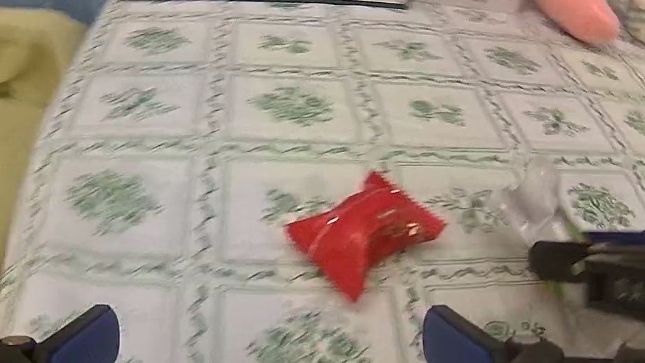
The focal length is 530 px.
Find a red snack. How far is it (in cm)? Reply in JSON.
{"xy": [377, 220], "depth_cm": 24.2}
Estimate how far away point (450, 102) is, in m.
0.360
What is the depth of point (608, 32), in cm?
42.7
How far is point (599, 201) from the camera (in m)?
0.297
